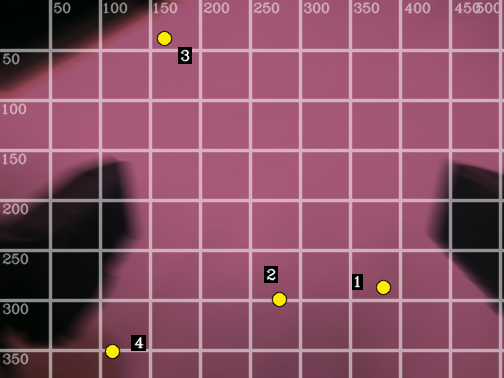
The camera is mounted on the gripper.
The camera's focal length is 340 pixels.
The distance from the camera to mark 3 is 37.7 cm.
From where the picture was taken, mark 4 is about 13.9 cm away.
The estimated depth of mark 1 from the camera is 13.3 cm.
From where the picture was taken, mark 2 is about 14.0 cm away.
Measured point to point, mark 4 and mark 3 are 33.5 cm apart.
